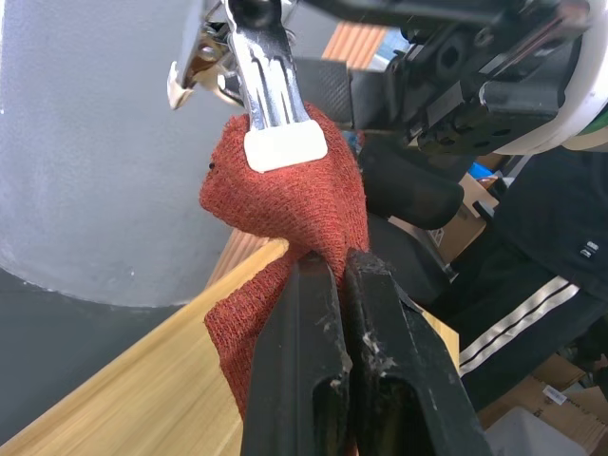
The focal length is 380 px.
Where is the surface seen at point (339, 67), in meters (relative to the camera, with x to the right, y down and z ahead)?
(0.014, -0.063, 0.148)

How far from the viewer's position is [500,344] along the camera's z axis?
29.96 inches

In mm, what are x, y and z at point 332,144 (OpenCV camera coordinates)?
(8, -22, 103)

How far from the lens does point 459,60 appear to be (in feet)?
0.346

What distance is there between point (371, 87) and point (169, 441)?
0.240 meters

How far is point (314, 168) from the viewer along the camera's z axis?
0.095 meters

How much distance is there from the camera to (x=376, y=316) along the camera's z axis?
0.220 feet

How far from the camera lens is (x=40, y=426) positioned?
8.30 inches

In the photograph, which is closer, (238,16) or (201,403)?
(238,16)

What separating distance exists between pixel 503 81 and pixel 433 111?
0.086 ft

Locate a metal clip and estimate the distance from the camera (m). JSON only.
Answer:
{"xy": [276, 143], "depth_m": 0.095}

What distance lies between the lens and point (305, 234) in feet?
0.296

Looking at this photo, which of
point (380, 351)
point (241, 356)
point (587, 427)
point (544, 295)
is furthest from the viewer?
point (587, 427)

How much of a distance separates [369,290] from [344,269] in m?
0.014

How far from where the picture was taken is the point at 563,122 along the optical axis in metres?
0.114

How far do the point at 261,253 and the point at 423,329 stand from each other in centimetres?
38.6

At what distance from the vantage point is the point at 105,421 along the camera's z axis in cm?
22.7

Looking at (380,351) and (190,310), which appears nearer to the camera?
(380,351)
